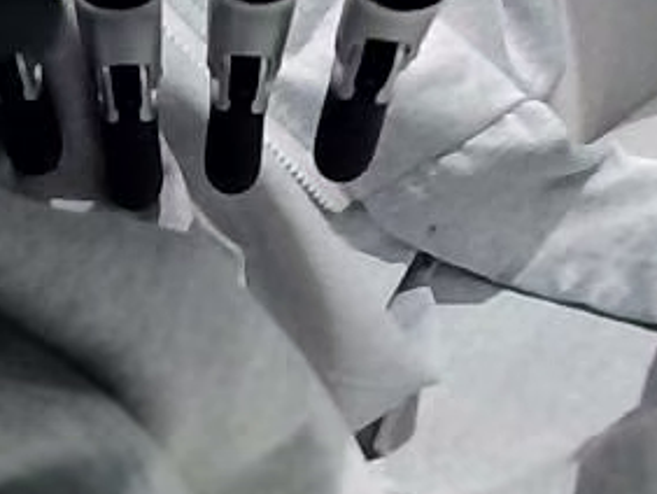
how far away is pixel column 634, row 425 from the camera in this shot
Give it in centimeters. 21.0 cm
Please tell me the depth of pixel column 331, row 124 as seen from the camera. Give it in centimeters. 15.7 cm
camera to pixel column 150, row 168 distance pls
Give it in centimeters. 15.2 cm
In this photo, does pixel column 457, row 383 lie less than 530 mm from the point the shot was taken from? yep
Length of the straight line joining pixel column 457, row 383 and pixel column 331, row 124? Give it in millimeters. 130 mm
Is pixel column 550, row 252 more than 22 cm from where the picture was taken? yep
